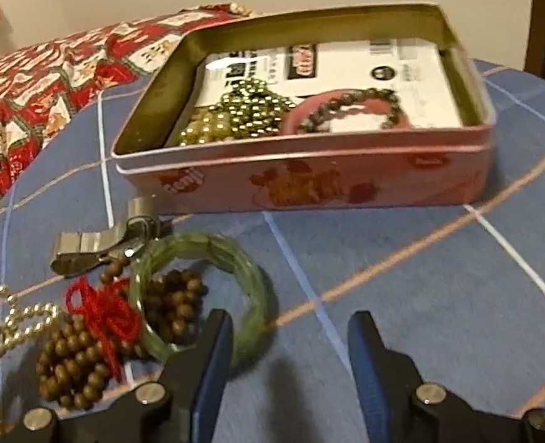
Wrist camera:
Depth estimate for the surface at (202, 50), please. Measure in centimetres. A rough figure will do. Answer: 29 centimetres.
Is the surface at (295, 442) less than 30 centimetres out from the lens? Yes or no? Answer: Yes
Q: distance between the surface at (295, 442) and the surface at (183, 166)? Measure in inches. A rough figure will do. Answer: It's about 5 inches.
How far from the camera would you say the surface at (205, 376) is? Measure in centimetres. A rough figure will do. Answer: The surface at (205, 376) sits about 8 centimetres away.
